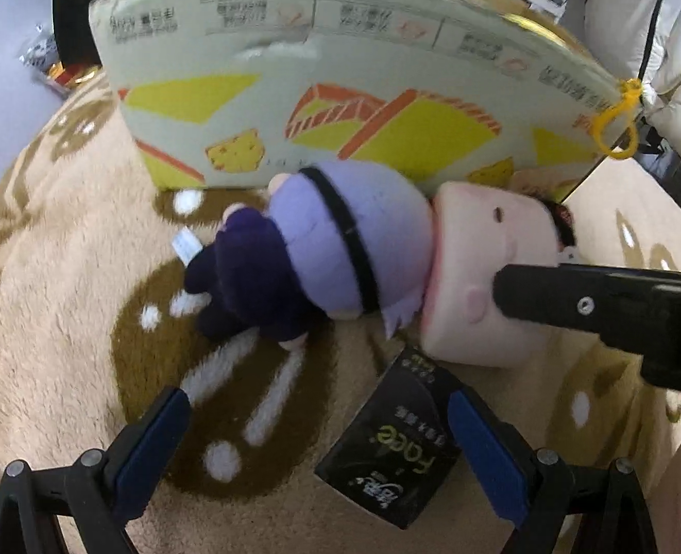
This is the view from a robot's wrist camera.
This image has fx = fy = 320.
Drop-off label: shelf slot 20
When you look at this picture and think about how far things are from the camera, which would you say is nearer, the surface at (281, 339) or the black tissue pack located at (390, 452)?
the black tissue pack located at (390, 452)
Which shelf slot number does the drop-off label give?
The label gives shelf slot 20.
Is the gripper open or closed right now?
It is open.
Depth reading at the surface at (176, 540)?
about 8.9 cm
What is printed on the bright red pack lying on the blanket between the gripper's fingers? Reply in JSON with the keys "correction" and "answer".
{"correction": "The pack is black, not red.", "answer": "It has the word Face in yellow-green letters, along with some Chinese characters."}
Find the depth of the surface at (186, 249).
about 13.3 cm
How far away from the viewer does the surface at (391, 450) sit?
about 10.2 cm
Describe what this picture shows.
A robot gripper is over a tan and brown fuzzy blanket with a plush toy lying on its side, a small printed pack, and a larger package with yellow and orange drawings behind them.
